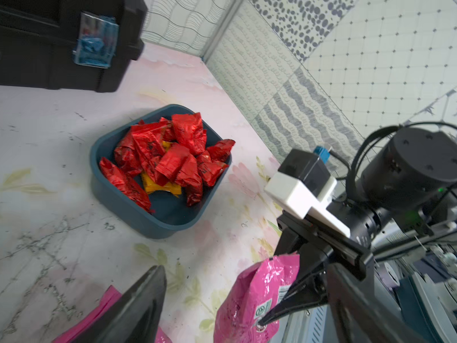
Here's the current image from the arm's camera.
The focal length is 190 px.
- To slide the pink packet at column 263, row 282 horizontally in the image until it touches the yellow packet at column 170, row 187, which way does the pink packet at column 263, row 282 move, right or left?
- Left.
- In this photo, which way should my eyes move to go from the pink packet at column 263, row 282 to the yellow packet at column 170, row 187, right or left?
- Left.
